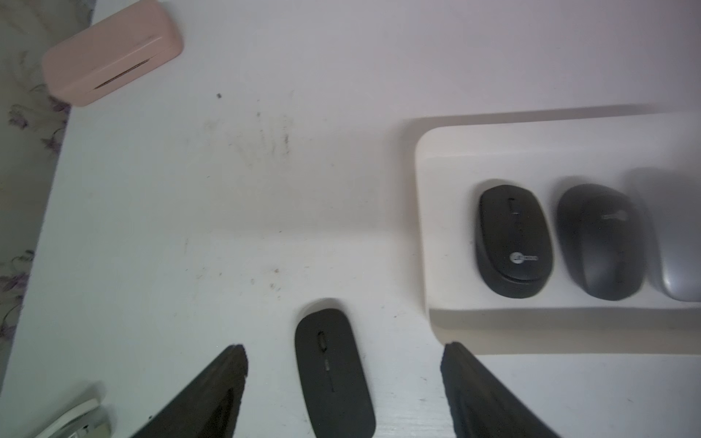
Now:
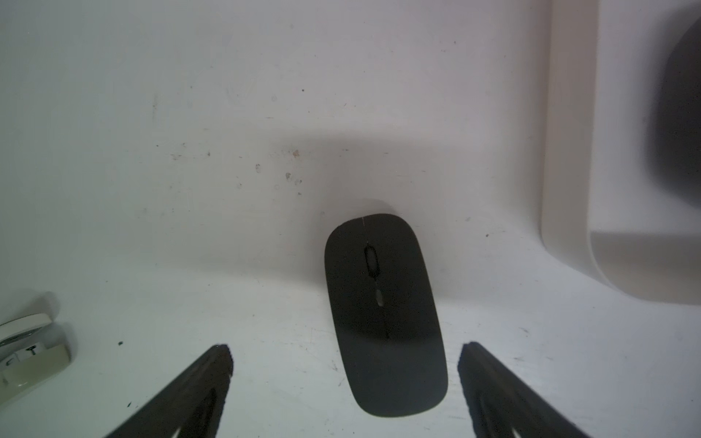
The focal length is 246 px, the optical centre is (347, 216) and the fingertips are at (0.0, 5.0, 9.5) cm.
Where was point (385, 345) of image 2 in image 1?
[331, 396]
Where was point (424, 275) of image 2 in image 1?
[354, 347]
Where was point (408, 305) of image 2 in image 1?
[345, 368]
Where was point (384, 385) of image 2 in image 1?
[334, 424]
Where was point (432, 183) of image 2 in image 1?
[359, 285]
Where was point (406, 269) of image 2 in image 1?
[343, 344]
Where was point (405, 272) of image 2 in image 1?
[342, 346]
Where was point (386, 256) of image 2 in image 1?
[331, 336]
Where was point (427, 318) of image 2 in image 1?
[358, 376]
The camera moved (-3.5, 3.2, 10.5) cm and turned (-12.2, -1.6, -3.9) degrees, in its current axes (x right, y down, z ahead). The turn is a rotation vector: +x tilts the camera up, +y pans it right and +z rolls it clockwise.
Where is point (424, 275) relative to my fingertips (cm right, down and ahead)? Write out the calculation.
Same point in image 1: (354, 347)
Lens distortion: small
Corrected for the turn = (354, 347) rotated by (12.2, 1.6, 3.9) degrees = (354, 286)
Shift in x = 354 - 424 = -70 px
Pixels from centre = 354 - 347 = 7 px
Depth = (focal length × move right - pixels from centre × move ahead) / shift = (246 × (-3.5) - 7 × 10.5) / (-70) = (-861 - 73.5) / (-70) = -934.5 / (-70) = 13.3 cm
Right of the camera ≈ 4.2 cm
Down from the camera ≈ 3.0 cm
From the fingertips = (right, down, depth) - fingertips = (4.2, 3.0, 13.3) - (0.0, 5.0, 9.5) = (4.2, -2.0, 3.8) cm
Is that point where the fingertips would close? no
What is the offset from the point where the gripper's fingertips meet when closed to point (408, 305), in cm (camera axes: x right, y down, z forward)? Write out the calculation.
Same point in image 1: (345, 368)
Lens distortion: small
Corrected for the turn = (345, 368) rotated by (12.2, 1.6, 3.9) degrees = (344, 303)
Shift in x = 344 - 408 = -64 px
Pixels from centre = 344 - 347 = -3 px
Depth = (focal length × move right - pixels from centre × move ahead) / shift = (246 × (-3.5) - (-3) × 10.5) / (-64) = (-861 - (-31.5)) / (-64) = -829.5 / (-64) = 13.0 cm
Right of the camera ≈ 3.2 cm
Down from the camera ≈ 4.4 cm
From the fingertips = (right, down, depth) - fingertips = (3.2, 4.4, 13.0) - (0.0, 5.0, 9.5) = (3.2, -0.6, 3.5) cm
Is that point where the fingertips would close? no
